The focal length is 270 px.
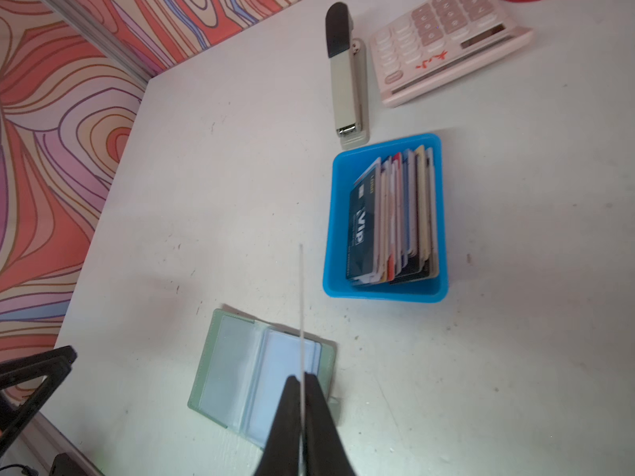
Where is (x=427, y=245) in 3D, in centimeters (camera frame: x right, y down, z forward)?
(8.0, 0.5, 20.4)

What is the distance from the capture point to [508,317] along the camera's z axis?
0.674 feet

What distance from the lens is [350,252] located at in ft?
0.84

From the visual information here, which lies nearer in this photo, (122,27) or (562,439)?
(562,439)

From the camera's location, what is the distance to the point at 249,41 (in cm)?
48.5

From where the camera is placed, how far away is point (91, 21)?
0.56 metres

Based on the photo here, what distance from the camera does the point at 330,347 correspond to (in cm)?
25.0

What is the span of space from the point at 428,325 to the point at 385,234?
7.9 cm

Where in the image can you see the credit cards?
(394, 218)

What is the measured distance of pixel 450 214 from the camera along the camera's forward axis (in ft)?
0.80

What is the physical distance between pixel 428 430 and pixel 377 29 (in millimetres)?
411

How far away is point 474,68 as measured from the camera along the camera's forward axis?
23.2 centimetres

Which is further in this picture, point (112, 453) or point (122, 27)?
point (122, 27)

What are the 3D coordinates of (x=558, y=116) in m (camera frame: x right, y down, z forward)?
(0.194, -0.092, 0.232)

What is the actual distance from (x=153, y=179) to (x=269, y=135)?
0.898 ft

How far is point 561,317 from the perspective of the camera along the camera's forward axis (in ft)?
0.64

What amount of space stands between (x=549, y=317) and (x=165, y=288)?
43.1 cm

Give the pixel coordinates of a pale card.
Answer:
[301,288]

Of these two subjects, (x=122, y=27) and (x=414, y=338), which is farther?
(x=122, y=27)
